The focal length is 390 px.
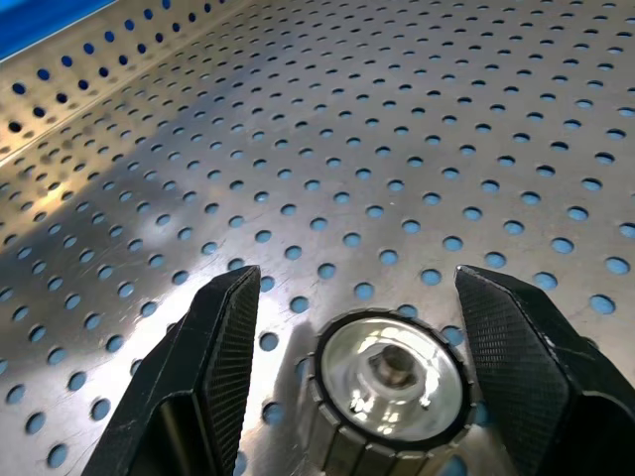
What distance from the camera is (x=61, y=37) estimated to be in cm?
21.8

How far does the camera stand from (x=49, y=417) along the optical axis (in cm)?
11.9

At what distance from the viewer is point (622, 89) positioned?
168 mm

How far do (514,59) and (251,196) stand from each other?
0.152 m

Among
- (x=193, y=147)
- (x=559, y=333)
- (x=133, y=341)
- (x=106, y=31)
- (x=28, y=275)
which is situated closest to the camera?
(x=559, y=333)

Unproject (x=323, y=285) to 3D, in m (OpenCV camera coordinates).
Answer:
(0.004, 0.015, 0.132)

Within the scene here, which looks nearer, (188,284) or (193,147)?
(188,284)

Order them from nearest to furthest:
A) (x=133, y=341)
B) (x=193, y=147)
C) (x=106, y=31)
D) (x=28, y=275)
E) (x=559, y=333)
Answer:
(x=559, y=333) < (x=133, y=341) < (x=28, y=275) < (x=193, y=147) < (x=106, y=31)

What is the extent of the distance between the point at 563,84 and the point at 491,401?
15.9 cm

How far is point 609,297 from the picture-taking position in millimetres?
113

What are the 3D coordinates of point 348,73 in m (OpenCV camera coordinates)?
(0.021, -0.092, 0.214)

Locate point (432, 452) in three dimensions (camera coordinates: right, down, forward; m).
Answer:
(0.023, 0.041, 0.075)

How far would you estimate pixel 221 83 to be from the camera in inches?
9.11

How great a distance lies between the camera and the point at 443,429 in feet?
0.254

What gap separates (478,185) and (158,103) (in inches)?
7.31

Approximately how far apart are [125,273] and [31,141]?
0.140 metres

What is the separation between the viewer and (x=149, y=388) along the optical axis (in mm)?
61

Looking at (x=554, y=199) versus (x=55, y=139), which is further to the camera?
(x=55, y=139)

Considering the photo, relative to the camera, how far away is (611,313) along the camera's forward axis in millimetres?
110

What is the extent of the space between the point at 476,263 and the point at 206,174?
0.123m

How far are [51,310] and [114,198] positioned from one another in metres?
0.059

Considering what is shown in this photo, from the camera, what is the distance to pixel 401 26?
0.239 metres

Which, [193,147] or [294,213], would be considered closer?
[294,213]
